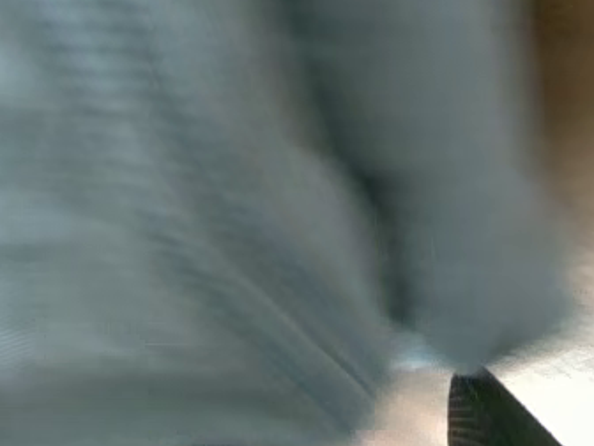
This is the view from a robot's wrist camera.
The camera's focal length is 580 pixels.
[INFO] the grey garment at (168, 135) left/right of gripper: Left.
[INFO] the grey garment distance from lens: 10.2 cm.
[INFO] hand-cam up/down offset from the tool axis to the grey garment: 3.6 cm up.
